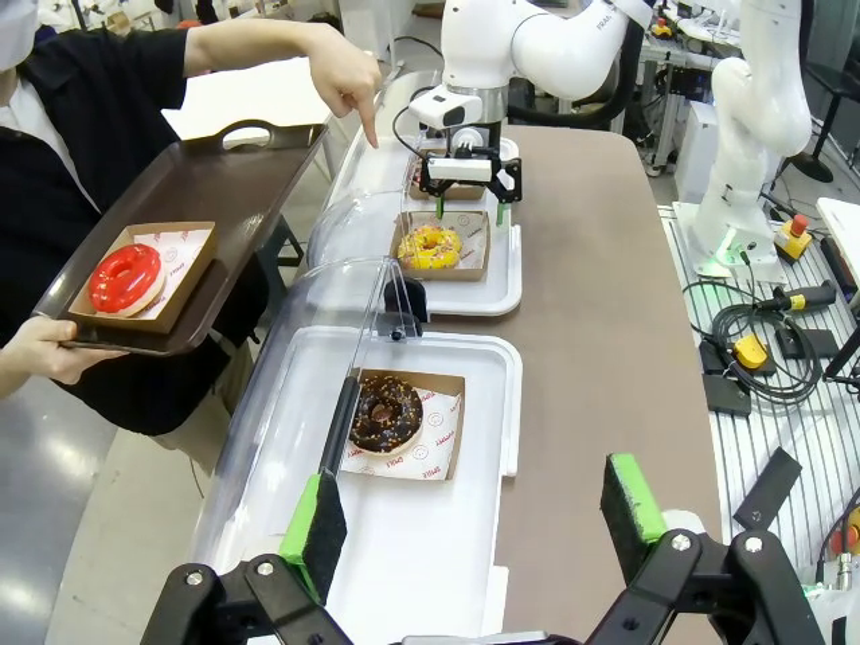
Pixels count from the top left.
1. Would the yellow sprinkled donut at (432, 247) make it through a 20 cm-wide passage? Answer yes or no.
Yes
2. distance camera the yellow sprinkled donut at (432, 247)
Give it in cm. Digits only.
70.7
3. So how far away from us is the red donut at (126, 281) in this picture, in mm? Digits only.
395
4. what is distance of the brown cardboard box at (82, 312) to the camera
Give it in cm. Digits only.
38.9
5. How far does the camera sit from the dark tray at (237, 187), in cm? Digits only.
52.1
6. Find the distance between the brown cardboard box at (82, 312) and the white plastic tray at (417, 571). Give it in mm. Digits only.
416
